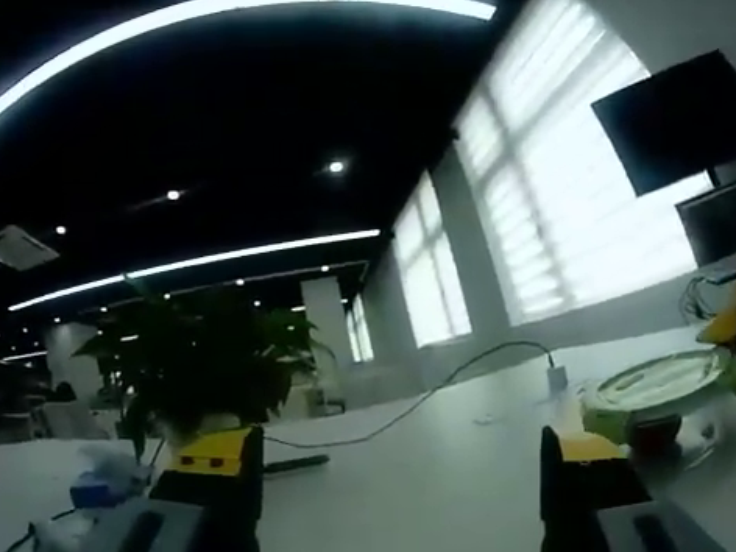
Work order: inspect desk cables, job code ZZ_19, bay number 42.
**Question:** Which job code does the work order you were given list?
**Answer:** The work order lists job code ZZ_19.

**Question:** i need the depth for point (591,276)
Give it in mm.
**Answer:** ~1482 mm.

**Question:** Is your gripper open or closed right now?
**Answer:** My gripper is open.

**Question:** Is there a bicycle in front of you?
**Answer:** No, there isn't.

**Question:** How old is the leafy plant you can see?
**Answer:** I can't tell the plant's age from a photo.

